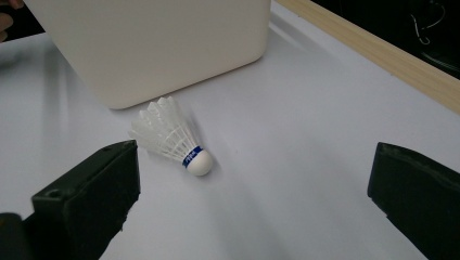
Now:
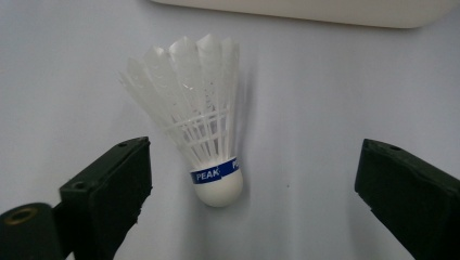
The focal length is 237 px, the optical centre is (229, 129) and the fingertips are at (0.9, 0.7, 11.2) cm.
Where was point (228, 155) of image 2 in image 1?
[195, 145]
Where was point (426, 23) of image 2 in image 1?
[263, 52]
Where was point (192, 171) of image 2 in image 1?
[182, 161]
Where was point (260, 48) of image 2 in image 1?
[191, 104]
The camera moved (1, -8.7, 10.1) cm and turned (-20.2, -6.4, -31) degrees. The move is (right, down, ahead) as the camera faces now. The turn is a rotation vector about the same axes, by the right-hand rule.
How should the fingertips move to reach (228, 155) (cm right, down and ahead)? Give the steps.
Match in image 1: (195, 145)
Lens distortion: small
Corrected for the turn = (195, 145) rotated by (20.2, 6.4, 31) degrees = (239, 50)
Parallax in y = 50 - 155 = -105 px
Pixels from centre = 50 - 129 = -79 px
Depth = (focal length · move down - pixels from centre · move ahead) / parallax = (237 · (-8.7) - (-79) · 10.1) / (-105) = (-2061.9 - (-797.9)) / (-105) = -1264 / (-105) = 12.0 cm
Right of the camera = (x - centre x) · depth / focal length = (228 - 229) · 12.0 / 237 = -0.1 cm
Down from the camera = (y - centre y) · depth / focal length = (155 - 129) · 12.0 / 237 = 1.3 cm
From the fingertips = (right, down, depth) - fingertips = (-0.1, 1.3, 12.0) - (0.9, 0.7, 11.2) = (-1.0, 0.6, 0.8) cm
Between the fingers? maybe
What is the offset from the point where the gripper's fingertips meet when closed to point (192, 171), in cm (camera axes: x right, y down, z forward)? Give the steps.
Match in image 1: (182, 161)
Lens distortion: small
Corrected for the turn = (182, 161) rotated by (20.2, 6.4, 31) degrees = (220, 58)
Parallax in y = 58 - 171 = -113 px
Pixels from centre = 58 - 129 = -71 px
Depth = (focal length · move down - pixels from centre · move ahead) / parallax = (237 · (-8.7) - (-71) · 10.1) / (-113) = (-2061.9 - (-717.1)) / (-113) = -1344.8 / (-113) = 11.9 cm
Right of the camera = (x - centre x) · depth / focal length = (192 - 229) · 11.9 / 237 = -1.9 cm
Down from the camera = (y - centre y) · depth / focal length = (171 - 129) · 11.9 / 237 = 2.1 cm
From the fingertips = (right, down, depth) - fingertips = (-1.9, 2.1, 11.9) - (0.9, 0.7, 11.2) = (-2.8, 1.4, 0.7) cm
Between the fingers? maybe
